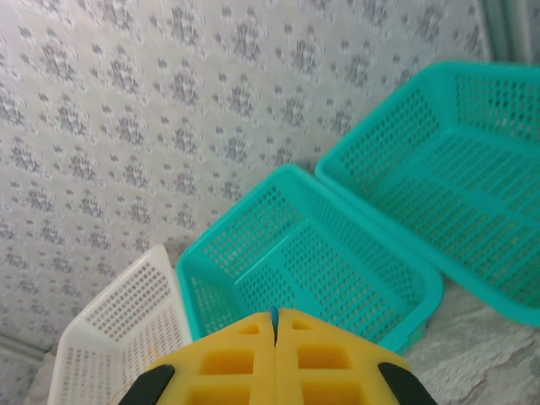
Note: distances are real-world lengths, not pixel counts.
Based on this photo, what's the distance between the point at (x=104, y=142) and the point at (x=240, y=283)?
approx. 330 millimeters

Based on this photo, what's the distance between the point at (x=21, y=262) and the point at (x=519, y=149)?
approx. 910 millimeters

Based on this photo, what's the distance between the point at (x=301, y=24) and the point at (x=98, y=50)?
approx. 284 millimeters

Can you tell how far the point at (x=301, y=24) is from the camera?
approx. 456 millimeters

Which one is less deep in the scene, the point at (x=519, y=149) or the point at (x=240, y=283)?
the point at (x=519, y=149)

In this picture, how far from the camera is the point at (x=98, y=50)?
approx. 451 millimeters

